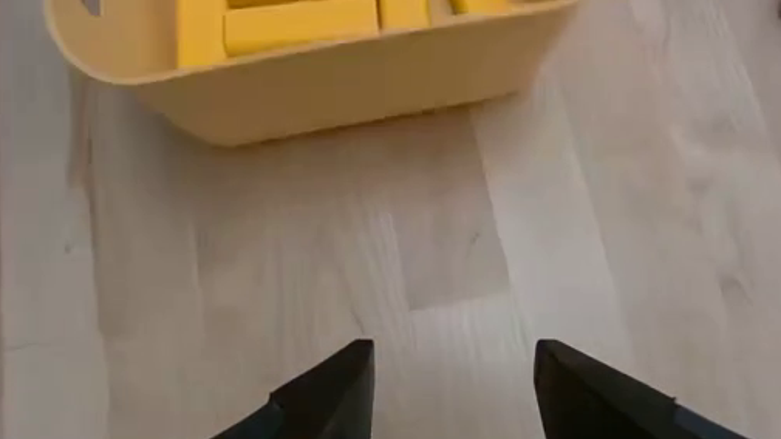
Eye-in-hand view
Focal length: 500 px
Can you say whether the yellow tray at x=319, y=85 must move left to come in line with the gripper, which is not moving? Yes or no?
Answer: No
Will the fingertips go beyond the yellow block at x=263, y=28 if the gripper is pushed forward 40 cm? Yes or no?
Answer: Yes
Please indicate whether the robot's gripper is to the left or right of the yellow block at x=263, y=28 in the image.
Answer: Right
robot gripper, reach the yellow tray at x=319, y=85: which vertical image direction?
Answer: Up
